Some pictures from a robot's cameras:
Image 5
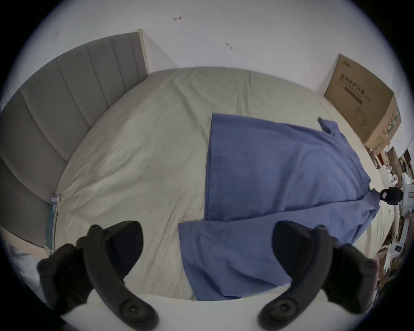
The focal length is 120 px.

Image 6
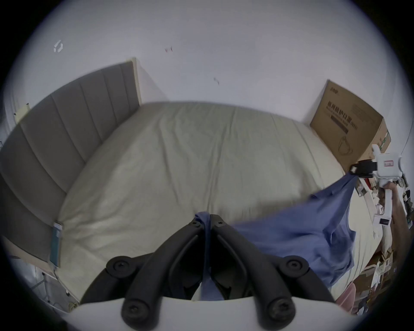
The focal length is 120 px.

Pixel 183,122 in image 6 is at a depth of 58.6cm.
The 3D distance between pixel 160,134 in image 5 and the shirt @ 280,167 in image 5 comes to 27.1cm.
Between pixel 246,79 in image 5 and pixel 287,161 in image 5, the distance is 52.2cm.
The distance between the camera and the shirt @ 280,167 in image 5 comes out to 21.8cm.
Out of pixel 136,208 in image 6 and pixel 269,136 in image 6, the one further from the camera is pixel 269,136 in image 6.
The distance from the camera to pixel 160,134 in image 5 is 26.9cm.
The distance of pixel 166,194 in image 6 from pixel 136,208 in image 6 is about 9.4cm.
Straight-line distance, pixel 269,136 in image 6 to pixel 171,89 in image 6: 72.9cm.
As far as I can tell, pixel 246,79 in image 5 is 50.9cm from the camera.
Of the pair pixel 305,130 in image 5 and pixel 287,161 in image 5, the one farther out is pixel 305,130 in image 5.
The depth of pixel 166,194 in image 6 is 32.3cm.
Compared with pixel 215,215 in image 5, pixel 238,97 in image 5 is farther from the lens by 20.2cm.
